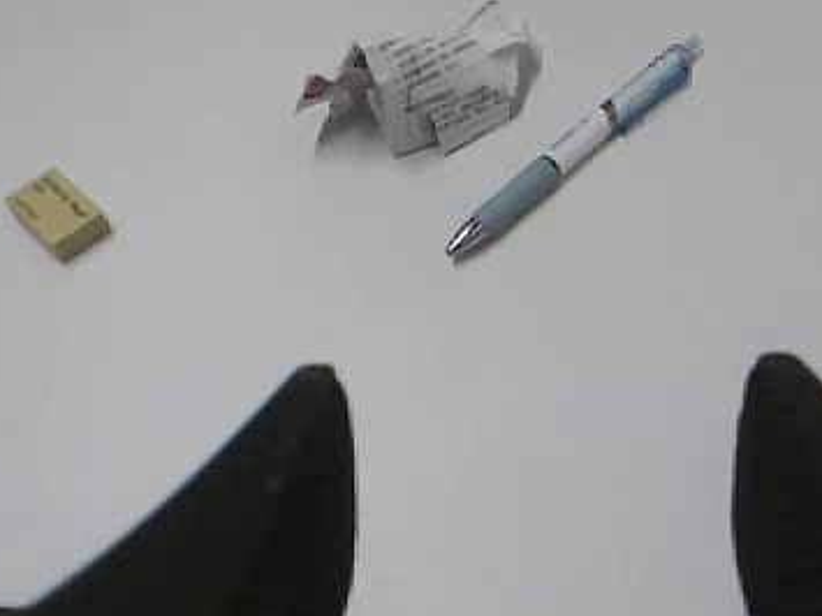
Input: To find the eraser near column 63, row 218 in a copy of this photo rotated 180 degrees, should you look on the left or right?
Output: right
Input: Would someone who claims the eraser lies right of the image centre be mistaken?
Output: yes
